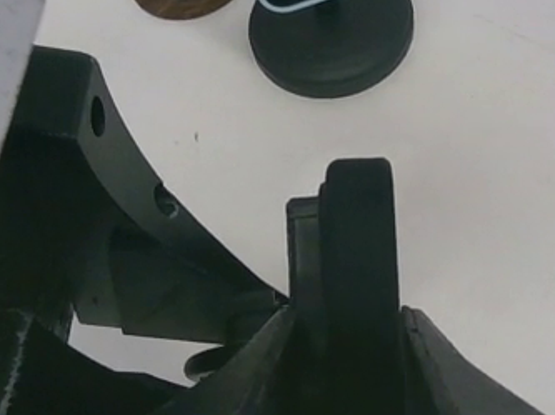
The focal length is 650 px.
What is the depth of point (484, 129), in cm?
40.9
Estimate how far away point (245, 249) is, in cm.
39.5
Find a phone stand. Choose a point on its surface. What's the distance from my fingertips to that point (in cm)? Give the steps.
Where the fingertips would meet: at (349, 325), depth ≈ 14.9 cm
Phone stand: at (332, 49), depth ≈ 42.2 cm
Ahead = object depth - fingertip depth = 42.2 - 14.9 = 27.3 cm
Right of the fingertips ≈ -1.3 cm
Down from the fingertips ≈ -14.7 cm
Distance = sqrt(ahead^2 + right^2 + down^2) = sqrt(27.3^2 + (-1.3)^2 + (-14.7)^2) = 31.0 cm
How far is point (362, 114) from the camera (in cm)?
42.1
